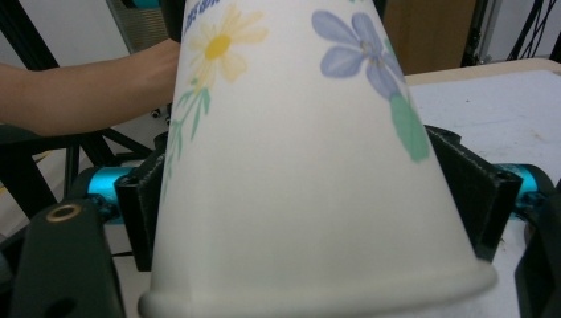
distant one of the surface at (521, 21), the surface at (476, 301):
The surface at (521, 21).
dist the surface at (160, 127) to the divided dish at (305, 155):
Not visible.
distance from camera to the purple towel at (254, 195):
Not in the image.
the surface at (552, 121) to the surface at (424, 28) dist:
1706 mm.
